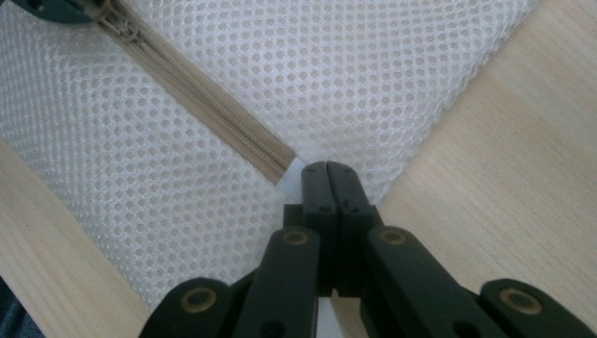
> How much distance separates the camera from the spot at (x=123, y=109), in inches?
Around 4.7 inches.
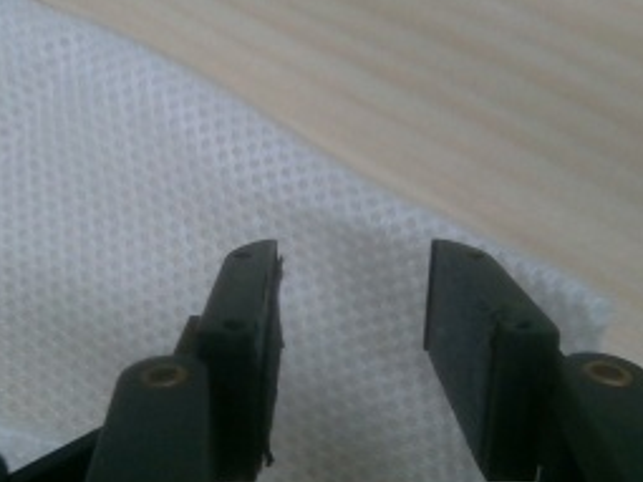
> How much distance separates the camera from the spot at (x=215, y=314), in inches?
Around 2.9 inches.
